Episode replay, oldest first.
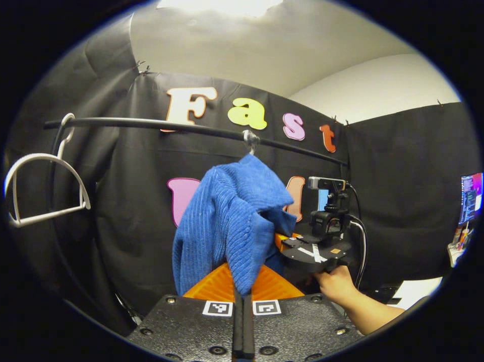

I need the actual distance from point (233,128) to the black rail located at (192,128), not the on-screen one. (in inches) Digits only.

21.1

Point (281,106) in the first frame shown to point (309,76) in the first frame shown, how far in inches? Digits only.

54.0

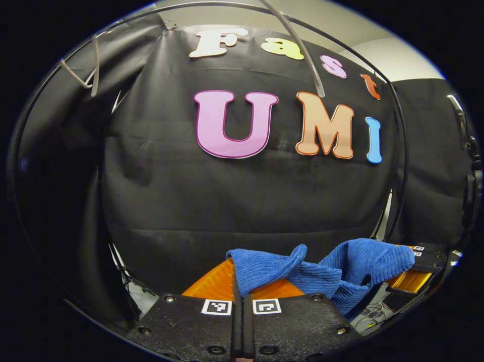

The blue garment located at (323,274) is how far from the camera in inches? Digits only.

3.8

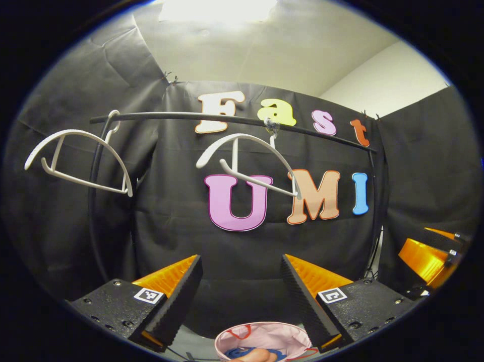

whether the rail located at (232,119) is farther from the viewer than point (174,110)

no

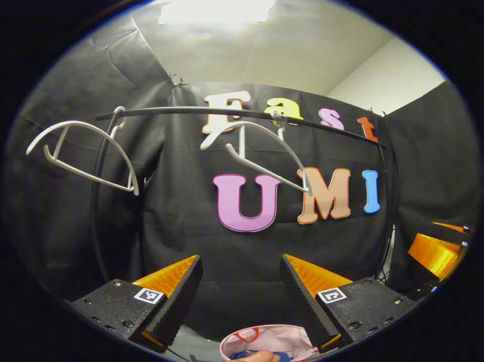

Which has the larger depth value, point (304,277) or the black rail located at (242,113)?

black rail located at (242,113)

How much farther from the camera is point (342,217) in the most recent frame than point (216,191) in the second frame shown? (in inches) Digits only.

6.1

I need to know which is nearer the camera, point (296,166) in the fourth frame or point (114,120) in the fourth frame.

point (114,120) in the fourth frame

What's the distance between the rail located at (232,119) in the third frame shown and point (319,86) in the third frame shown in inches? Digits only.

89.2

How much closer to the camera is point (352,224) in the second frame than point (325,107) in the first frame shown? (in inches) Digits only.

38.8

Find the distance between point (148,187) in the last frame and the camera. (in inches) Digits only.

24.8

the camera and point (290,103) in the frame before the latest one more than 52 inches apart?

no

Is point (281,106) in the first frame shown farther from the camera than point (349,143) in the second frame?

yes

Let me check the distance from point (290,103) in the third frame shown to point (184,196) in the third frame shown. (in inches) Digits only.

33.5

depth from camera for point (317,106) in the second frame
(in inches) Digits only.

20.6

